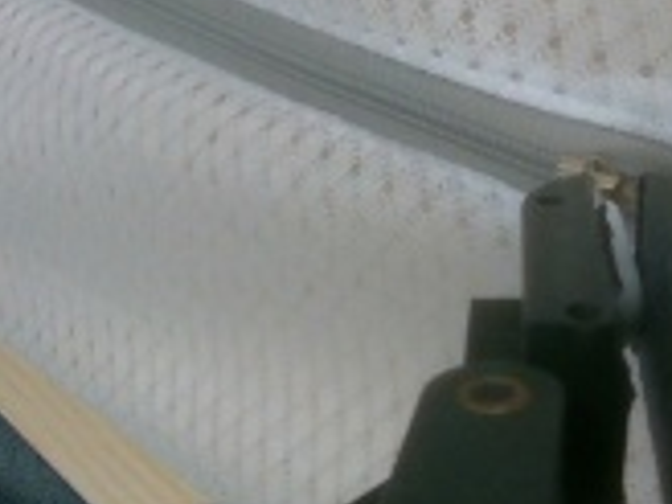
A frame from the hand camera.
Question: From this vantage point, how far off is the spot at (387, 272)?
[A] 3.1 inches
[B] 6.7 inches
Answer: [B]

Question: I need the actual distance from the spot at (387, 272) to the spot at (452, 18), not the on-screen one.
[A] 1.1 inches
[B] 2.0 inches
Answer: [B]

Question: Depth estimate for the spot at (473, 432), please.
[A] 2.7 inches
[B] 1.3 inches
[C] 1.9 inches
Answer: [A]

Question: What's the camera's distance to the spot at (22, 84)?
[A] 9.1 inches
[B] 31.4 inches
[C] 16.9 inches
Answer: [A]

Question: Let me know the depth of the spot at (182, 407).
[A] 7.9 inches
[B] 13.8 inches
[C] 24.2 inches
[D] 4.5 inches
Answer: [A]

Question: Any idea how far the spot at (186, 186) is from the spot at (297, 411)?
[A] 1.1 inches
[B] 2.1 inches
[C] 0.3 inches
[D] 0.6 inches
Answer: [B]

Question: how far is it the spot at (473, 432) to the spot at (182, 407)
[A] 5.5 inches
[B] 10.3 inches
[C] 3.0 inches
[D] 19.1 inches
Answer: [A]

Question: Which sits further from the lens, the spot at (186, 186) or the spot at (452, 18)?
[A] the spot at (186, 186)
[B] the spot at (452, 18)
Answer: [A]

